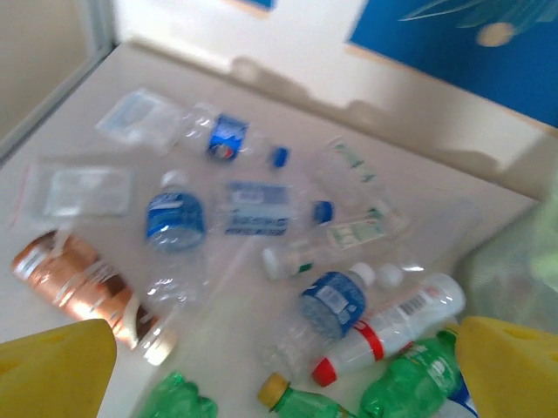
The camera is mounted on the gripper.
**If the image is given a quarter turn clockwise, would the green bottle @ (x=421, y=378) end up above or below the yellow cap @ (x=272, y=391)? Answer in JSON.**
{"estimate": "below"}

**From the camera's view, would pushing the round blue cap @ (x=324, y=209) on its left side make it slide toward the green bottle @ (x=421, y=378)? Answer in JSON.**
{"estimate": "yes"}

